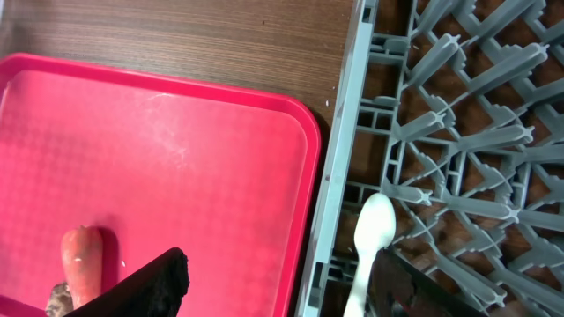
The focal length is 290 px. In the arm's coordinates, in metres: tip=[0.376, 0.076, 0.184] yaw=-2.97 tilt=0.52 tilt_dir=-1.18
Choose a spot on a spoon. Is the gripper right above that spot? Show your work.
Spoon: at (374, 232)
Spot straight below the gripper: (303, 209)
Offset right in the image ≈ 0.058 m
Offset up in the image ≈ -0.013 m
Image right, in the arm's axes = (cos(yaw), sin(yaw)) = (cos(-2.97), sin(-2.97)) = (-0.985, -0.171)
Image up, in the arm's axes = (-sin(yaw), cos(yaw)) = (0.171, -0.985)
Move = offset right · image right + offset up · image up = 0.058 · (-0.985, -0.171) + (-0.013) · (0.171, -0.985) = (-0.059, 0.003) m
Goal = tip + move = (0.376, 0.076) + (-0.059, 0.003) = (0.317, 0.079) m
Length of the move = √((-0.059)² + 0.003²) = 0.059 m
Lined up (within 0.02 m)? 0.059 ≥ 0.02, so no
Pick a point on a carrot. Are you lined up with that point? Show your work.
Carrot: at (81, 245)
Spot straight below the gripper: (303, 209)
Offset right in the image ≈ -0.225 m
Offset up in the image ≈ -0.041 m
Image right, in the arm's axes = (cos(yaw), sin(yaw)) = (cos(-2.97), sin(-2.97)) = (-0.985, -0.171)
Image up, in the arm's axes = (-sin(yaw), cos(yaw)) = (0.171, -0.985)
Move = offset right · image right + offset up · image up = -0.225 · (-0.985, -0.171) + (-0.041) · (0.171, -0.985) = (0.215, 0.079) m
Goal = tip + move = (0.376, 0.076) + (0.215, 0.079) = (0.591, 0.155) m
Length of the move = √(0.215² + 0.079²) = 0.229 m
Lined up (within 0.02 m)? 0.229 ≥ 0.02, so no
